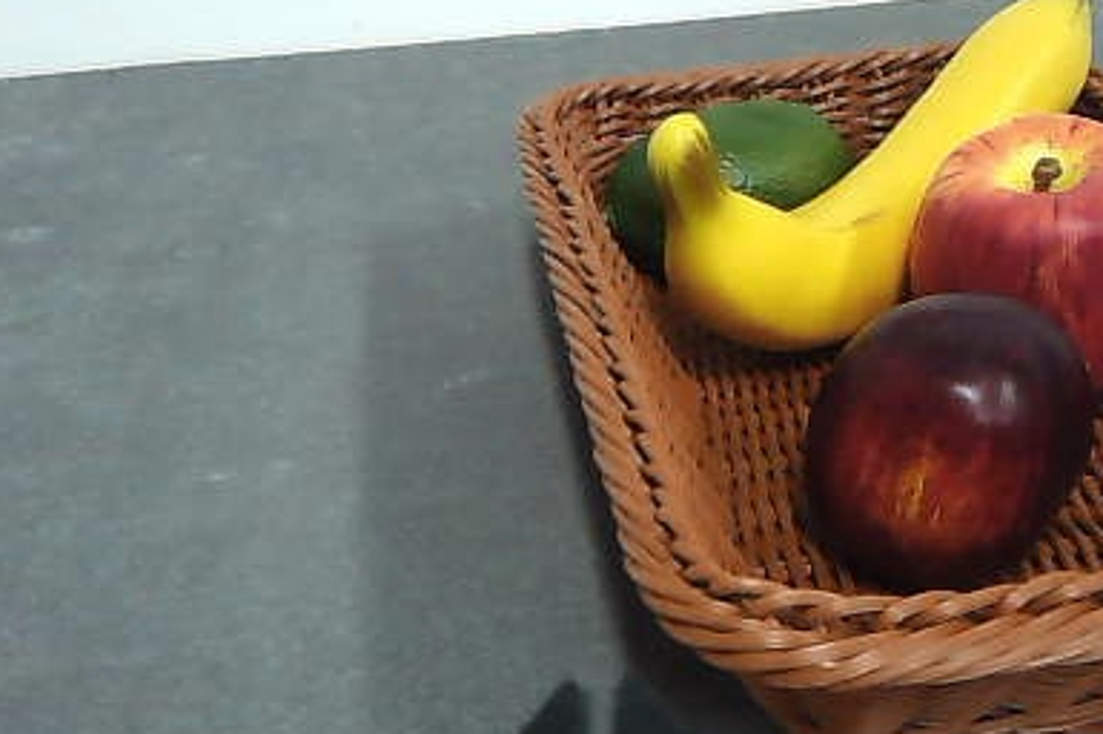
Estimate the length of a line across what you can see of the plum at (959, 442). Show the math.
Physical size: about 6.0 cm
Endpoints: (806, 442), (1090, 442)
Apparent size = 1090 - 806 = 284 px
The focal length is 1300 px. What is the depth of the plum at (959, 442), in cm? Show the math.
Depth = focal length * physical size / apparent size = 1300 * 6.0 / 284 = 27.5 cm
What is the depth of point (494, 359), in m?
0.411
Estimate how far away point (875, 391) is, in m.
0.279
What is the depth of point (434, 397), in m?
0.394
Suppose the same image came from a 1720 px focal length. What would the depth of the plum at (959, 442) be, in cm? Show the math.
Depth = focal length * physical size / apparent size = 1720 * 6.0 / 284 = 36.3 cm
